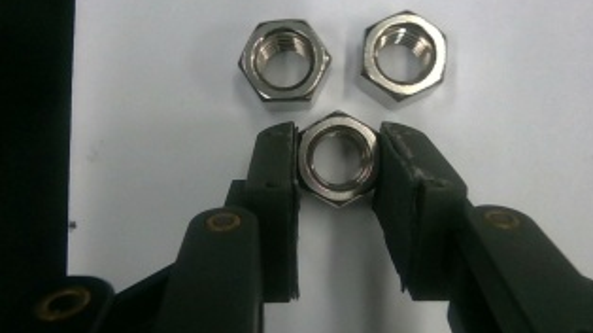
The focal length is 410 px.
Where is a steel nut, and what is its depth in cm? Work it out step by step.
Position in the image: (286, 35)
Endpoints: (268, 104), (300, 21)
Size in the image = sqrt((300 - 268)^2 + (104 - 21)^2) = 89 px
Physical size: about 2.2 cm
Depth = focal length * physical size / size in the image = 410 * 2.2 / 89 = 10.1 cm
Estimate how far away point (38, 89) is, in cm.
11.9
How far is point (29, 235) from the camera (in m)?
0.114
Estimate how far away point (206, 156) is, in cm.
11.3
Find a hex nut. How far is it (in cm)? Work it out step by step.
Position in the image: (405, 31)
Endpoints: (403, 12), (403, 103)
Size in the image = 103 - 12 = 91 px
Physical size: about 2.2 cm
Depth = focal length * physical size / size in the image = 410 * 2.2 / 91 = 9.9 cm
